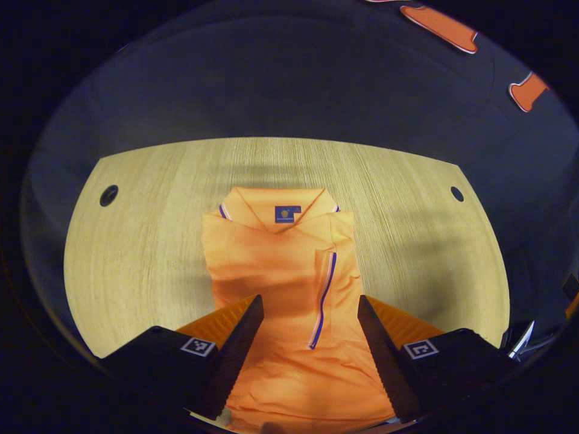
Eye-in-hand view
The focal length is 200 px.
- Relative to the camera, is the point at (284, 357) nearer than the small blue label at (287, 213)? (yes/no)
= Yes.
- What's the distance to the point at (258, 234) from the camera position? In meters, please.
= 0.268
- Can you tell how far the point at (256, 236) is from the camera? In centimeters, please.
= 26.7
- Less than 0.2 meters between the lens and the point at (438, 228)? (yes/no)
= No.
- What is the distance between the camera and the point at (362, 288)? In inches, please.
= 9.7
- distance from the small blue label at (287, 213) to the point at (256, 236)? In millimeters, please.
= 64
